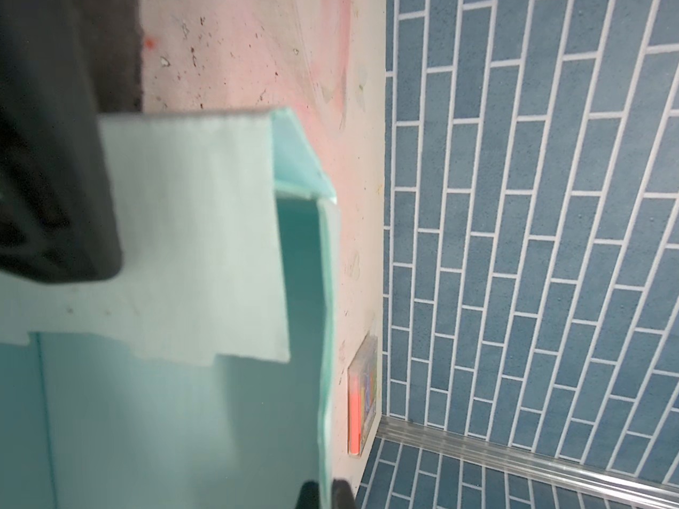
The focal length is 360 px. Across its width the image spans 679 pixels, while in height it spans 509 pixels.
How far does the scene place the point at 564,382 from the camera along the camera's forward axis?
63.9 cm

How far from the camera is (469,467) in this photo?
2.355 ft

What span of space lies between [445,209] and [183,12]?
495 mm

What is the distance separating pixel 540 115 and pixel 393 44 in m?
0.22

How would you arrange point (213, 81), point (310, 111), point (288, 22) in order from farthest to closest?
1. point (310, 111)
2. point (288, 22)
3. point (213, 81)

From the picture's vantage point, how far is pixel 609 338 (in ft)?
1.93

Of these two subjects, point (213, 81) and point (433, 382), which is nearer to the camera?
point (213, 81)

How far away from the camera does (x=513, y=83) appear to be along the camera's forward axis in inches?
20.44

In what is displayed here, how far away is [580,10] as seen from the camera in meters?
0.47

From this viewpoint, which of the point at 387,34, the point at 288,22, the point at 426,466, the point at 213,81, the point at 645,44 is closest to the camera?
the point at 213,81

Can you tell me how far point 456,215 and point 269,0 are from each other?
437 mm

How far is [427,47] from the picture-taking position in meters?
0.54

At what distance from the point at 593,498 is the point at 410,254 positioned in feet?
1.79

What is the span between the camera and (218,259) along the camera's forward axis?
6.4 cm

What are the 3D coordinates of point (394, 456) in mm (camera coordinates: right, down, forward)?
(117, 406, 744)

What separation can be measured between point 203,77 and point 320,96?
6.31 inches

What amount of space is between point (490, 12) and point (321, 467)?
0.57 metres

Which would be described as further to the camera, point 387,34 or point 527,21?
point 387,34

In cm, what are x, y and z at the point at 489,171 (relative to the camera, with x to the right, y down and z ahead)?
(22.0, -11.1, 56.3)

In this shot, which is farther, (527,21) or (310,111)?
(527,21)

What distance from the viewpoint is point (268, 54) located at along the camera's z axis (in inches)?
9.66

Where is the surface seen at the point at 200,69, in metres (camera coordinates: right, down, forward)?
(-0.069, -0.084, 0.185)

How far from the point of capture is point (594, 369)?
0.61m
